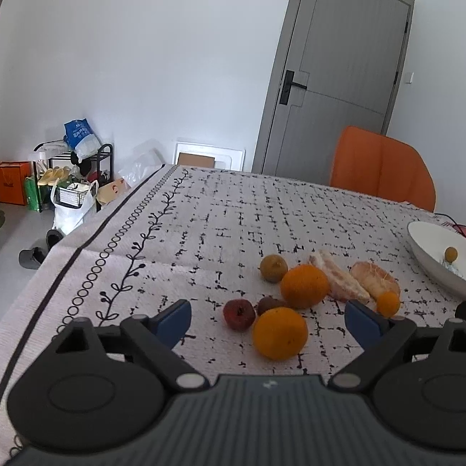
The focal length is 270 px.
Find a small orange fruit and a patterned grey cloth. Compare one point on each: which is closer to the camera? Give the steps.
Small orange fruit: at (280, 331), depth ≈ 17.0 cm
Patterned grey cloth: at (193, 233), depth ≈ 29.9 cm
Depths: 17.0 < 29.9
Closer: small orange fruit
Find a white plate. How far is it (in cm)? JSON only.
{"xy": [429, 240], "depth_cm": 40.5}
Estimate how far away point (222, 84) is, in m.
1.462
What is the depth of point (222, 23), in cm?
124.3
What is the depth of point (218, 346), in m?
0.179
